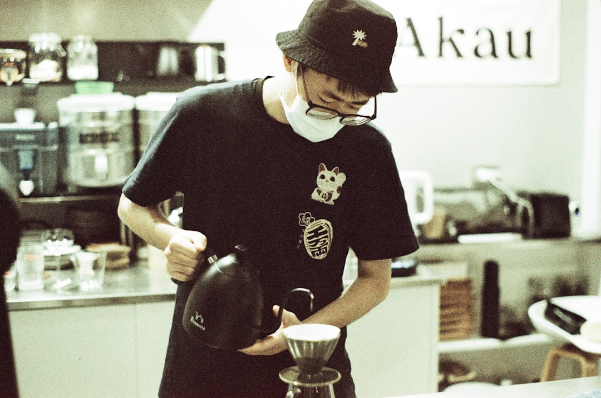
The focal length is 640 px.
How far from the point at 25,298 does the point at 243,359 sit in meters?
1.23

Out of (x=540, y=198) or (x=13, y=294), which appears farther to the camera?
(x=540, y=198)

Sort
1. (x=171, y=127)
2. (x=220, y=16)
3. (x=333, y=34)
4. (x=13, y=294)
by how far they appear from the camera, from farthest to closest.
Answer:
(x=220, y=16) → (x=13, y=294) → (x=171, y=127) → (x=333, y=34)

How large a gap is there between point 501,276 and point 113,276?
2.07m

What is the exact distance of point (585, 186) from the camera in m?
3.51

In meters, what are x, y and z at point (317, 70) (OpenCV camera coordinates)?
(0.03, -0.25, 1.25)

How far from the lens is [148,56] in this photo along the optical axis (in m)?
2.94

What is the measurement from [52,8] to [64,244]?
1.09 m

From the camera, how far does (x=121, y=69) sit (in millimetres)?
2955

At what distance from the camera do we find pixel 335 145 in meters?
1.49

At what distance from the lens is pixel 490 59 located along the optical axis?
3373 mm

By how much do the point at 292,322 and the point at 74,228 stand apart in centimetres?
182

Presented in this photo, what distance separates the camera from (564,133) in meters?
3.53

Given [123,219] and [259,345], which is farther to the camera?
[123,219]

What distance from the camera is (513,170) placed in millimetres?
3492

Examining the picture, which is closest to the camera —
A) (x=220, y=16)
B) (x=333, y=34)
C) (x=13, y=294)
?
(x=333, y=34)

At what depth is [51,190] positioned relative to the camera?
281 centimetres

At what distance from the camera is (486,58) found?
11.0 feet

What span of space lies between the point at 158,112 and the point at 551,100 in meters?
2.14

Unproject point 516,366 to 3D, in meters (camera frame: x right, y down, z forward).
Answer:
(1.22, 0.95, 3.59)

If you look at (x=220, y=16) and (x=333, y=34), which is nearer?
(x=333, y=34)

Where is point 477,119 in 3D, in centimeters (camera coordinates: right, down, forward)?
(95, -43, 343)

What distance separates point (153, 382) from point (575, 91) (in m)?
2.68
